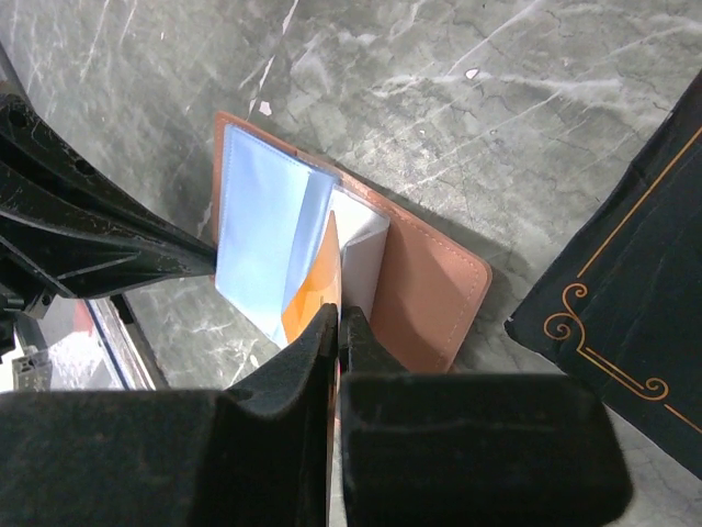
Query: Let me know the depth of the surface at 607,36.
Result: 4.3 in
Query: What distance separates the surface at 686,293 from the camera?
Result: 3.7 in
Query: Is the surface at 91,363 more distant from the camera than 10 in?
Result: yes
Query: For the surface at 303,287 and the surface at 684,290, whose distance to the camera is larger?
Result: the surface at 303,287
